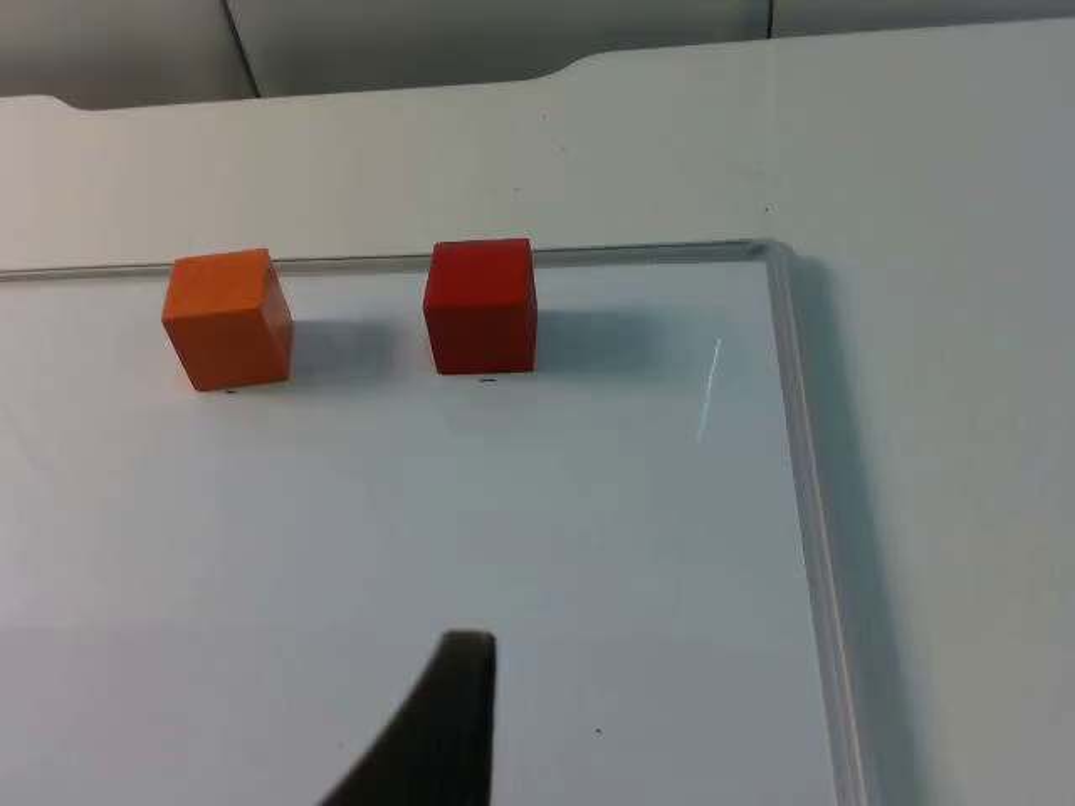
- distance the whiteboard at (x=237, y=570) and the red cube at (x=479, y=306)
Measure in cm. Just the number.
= 16.4
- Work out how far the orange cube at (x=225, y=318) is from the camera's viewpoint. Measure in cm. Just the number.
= 50.0
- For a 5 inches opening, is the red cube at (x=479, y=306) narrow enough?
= Yes
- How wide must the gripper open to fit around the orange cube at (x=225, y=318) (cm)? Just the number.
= 6.2
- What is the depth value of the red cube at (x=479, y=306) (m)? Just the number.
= 0.487
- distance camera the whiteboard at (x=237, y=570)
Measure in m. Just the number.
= 0.460
